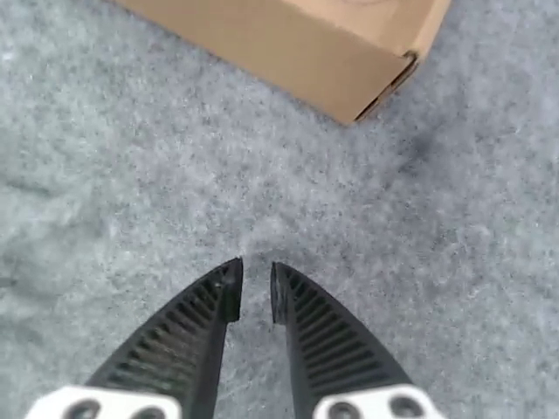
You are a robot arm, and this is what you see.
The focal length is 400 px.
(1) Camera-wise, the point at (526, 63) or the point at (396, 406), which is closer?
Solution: The point at (396, 406)
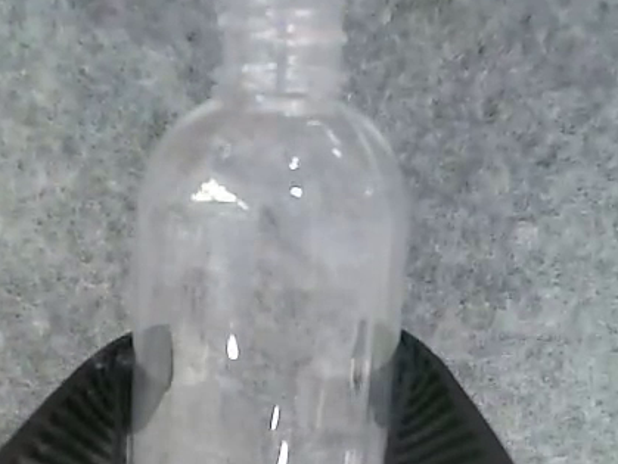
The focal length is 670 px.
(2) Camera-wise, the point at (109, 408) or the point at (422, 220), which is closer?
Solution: The point at (109, 408)
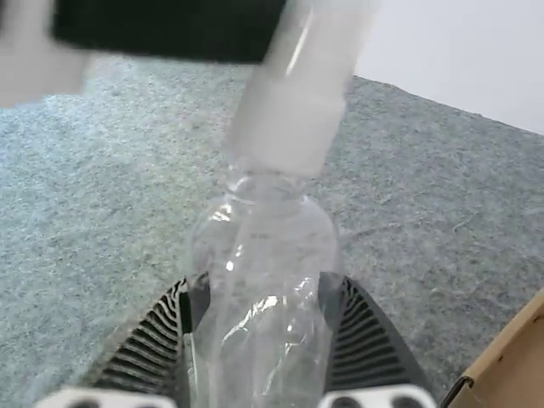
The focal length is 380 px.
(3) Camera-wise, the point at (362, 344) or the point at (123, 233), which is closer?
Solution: The point at (362, 344)
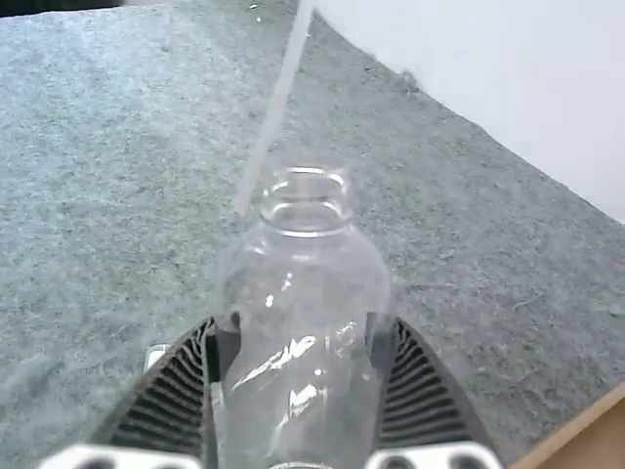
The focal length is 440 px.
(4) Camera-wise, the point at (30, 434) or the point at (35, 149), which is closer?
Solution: The point at (30, 434)
